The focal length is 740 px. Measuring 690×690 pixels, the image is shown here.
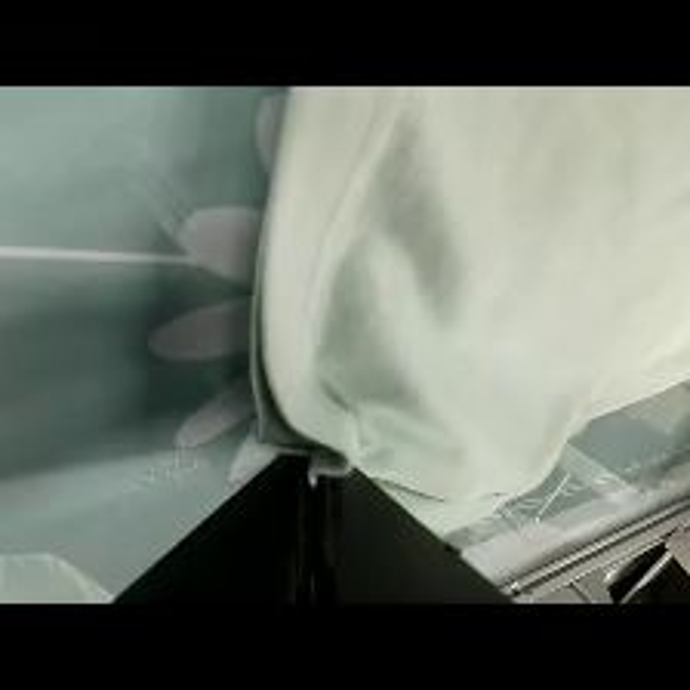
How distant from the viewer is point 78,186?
0.102 m

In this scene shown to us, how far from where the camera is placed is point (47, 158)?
97mm

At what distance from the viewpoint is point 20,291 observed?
4.22 inches

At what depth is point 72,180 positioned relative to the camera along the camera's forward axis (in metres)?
0.101

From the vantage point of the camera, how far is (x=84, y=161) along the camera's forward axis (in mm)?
100

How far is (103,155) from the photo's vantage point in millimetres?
101
